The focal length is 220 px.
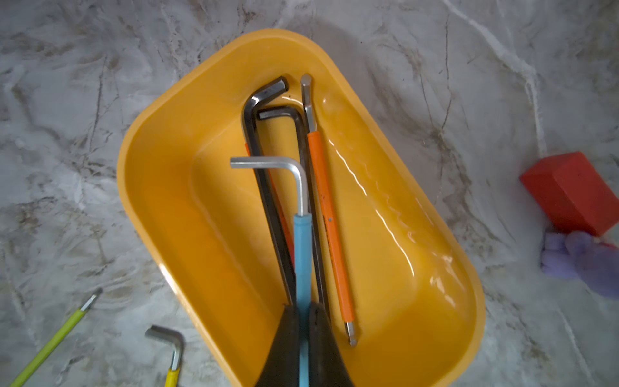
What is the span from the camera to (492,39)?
20.0cm

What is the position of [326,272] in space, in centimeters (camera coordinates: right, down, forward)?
(1.9, 6.7, 19.5)

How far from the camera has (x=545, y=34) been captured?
0.198 meters

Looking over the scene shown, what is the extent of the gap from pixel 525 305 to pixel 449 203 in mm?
107

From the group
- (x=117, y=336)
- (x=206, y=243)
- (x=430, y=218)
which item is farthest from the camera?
(x=117, y=336)

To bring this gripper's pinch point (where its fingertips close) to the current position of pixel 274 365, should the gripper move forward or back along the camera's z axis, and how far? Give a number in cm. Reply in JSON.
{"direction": "back", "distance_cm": 3.3}

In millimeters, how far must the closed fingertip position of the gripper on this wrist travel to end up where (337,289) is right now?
101

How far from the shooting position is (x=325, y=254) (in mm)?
195

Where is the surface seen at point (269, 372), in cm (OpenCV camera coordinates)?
(-1.0, 4.7, 6.0)

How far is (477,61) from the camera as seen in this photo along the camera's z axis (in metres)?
0.200

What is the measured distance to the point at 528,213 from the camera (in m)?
0.196

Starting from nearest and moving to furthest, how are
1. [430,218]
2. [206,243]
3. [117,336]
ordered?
[430,218] < [206,243] < [117,336]

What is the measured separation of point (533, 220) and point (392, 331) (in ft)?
0.518

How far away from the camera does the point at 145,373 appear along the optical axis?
0.677 ft

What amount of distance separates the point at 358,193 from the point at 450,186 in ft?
0.283

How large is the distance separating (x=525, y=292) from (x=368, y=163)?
18.0 centimetres

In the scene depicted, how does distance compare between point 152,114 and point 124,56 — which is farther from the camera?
point 124,56

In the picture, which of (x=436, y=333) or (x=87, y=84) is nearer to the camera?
(x=436, y=333)

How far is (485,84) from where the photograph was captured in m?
0.199

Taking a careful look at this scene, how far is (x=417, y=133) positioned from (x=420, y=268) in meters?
0.113

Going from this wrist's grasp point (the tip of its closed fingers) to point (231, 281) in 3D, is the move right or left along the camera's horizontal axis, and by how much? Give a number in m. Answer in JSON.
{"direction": "left", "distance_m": 0.064}

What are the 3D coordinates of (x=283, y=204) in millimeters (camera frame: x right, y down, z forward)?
(-20, 10, 198)

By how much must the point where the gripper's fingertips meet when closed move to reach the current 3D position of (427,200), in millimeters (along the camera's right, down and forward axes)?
(75, -46, 40)

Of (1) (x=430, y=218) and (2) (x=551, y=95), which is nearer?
(1) (x=430, y=218)

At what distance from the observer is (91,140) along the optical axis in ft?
0.703

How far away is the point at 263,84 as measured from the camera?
17.7 centimetres

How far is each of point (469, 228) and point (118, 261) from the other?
333 millimetres
